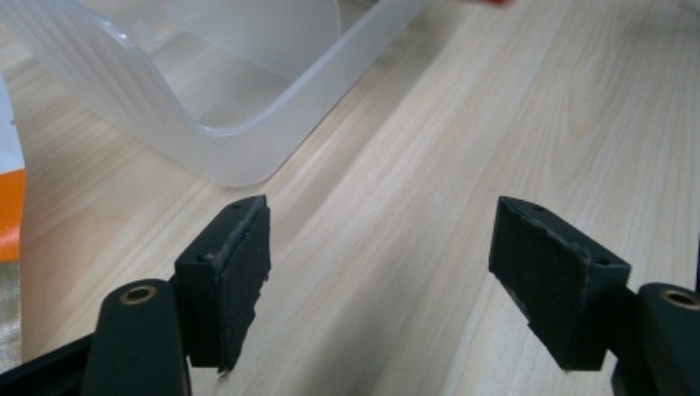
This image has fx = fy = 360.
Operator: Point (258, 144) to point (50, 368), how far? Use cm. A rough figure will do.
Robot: 10 cm
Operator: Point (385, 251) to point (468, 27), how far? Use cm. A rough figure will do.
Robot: 19 cm
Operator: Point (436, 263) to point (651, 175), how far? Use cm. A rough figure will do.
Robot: 14 cm
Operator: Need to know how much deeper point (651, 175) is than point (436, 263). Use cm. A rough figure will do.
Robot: 3 cm
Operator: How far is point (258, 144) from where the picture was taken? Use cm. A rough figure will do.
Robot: 15 cm
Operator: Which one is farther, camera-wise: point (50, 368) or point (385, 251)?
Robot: point (385, 251)
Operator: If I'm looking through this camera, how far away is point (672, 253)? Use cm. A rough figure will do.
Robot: 17 cm
